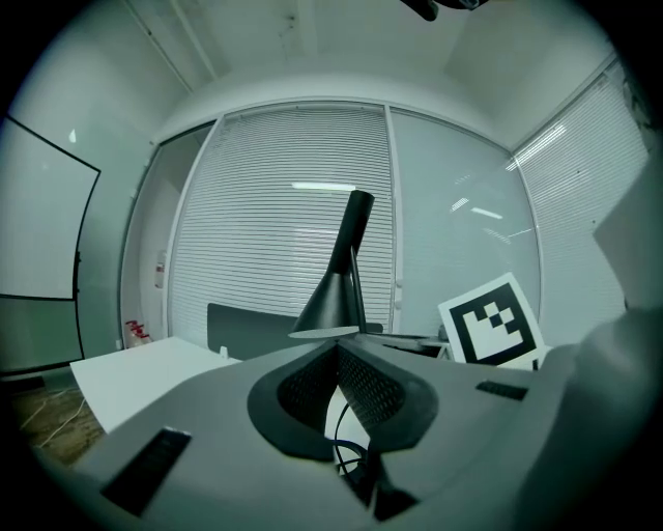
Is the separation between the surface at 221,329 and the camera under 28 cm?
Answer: No
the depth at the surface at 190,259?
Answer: 67.0 cm
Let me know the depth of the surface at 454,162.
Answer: 73.0 cm
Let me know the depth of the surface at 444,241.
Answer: 68.1 cm
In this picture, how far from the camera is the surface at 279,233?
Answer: 68.5 cm
